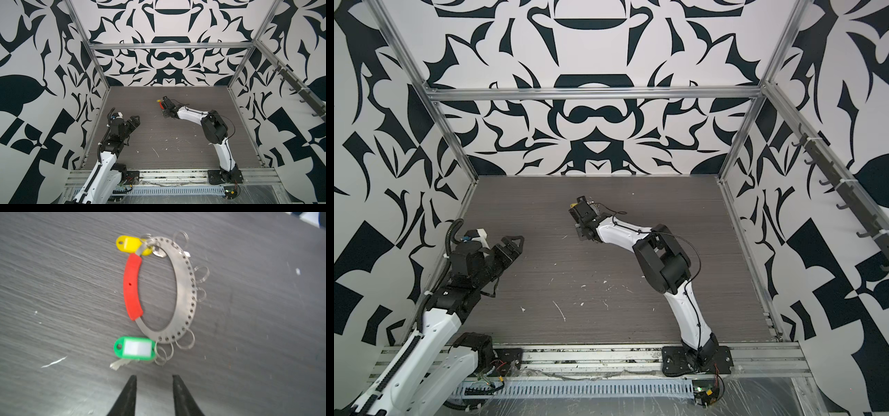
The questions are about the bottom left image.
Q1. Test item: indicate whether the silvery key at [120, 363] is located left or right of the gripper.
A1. left

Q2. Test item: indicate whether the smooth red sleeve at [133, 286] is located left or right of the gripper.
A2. left

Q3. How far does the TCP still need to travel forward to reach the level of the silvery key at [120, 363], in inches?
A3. 1.2

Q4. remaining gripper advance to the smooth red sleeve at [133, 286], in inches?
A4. 3.2

